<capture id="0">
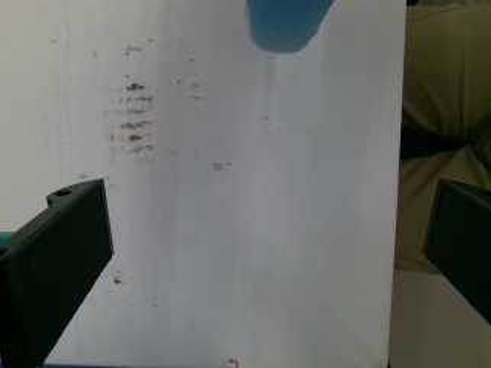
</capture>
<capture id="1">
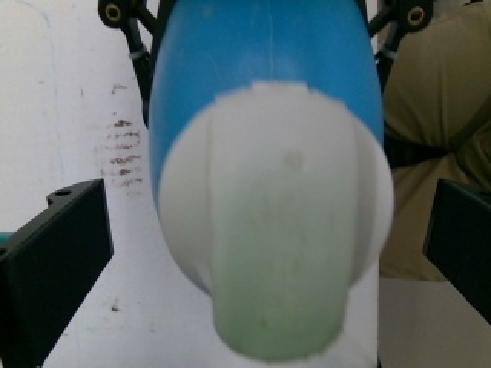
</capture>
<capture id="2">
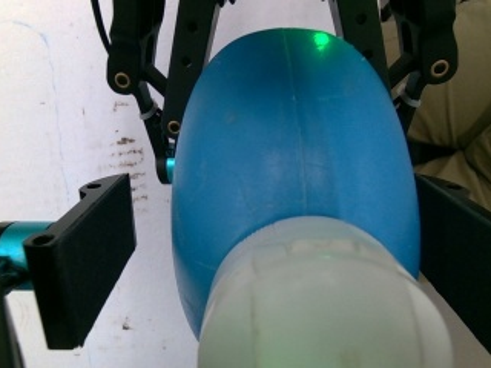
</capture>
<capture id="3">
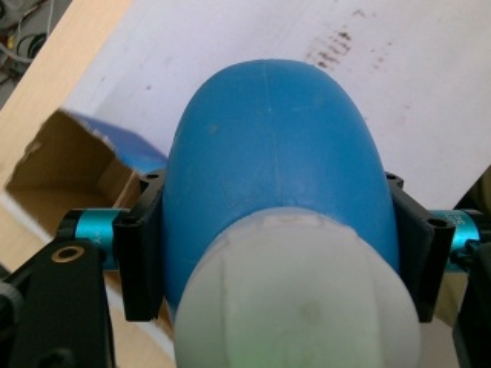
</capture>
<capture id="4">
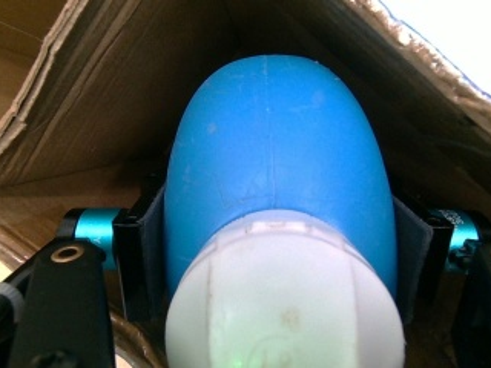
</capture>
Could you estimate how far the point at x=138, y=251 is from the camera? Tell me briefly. 7.8 cm or so.
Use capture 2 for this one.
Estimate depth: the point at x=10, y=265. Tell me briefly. About 6.9 cm from the camera.
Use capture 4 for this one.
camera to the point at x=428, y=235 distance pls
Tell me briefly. 7.5 cm.
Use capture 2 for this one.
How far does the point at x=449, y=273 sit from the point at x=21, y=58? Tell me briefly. Around 36.4 cm, point to point.
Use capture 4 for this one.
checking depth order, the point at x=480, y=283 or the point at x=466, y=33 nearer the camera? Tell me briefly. I'd say the point at x=480, y=283.
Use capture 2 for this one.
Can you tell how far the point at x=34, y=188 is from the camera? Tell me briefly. I'd estimate 31.1 cm.
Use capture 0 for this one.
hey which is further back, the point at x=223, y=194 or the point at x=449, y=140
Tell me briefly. My answer is the point at x=449, y=140.
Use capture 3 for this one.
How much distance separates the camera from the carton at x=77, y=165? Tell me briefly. Its depth is about 38.9 cm.
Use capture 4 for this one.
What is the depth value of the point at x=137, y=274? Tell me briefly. Looks like 8.0 cm.
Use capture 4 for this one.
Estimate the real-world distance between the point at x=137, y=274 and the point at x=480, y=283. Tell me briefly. Around 7.3 cm.
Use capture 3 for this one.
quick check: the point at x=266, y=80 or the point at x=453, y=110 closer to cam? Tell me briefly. Looks like the point at x=266, y=80.
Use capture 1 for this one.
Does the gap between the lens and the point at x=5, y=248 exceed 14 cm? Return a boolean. False
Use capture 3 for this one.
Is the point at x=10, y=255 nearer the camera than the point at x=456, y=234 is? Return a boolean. False
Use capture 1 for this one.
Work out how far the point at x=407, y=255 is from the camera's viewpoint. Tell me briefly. The depth is 44.2 cm.
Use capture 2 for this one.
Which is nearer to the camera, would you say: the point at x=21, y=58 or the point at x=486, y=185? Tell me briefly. the point at x=21, y=58
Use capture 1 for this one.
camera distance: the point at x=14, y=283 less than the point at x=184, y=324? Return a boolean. True
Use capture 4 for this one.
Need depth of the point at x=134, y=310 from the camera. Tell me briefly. That's 8.2 cm.
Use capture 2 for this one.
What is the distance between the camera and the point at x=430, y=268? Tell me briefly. 8.7 cm.
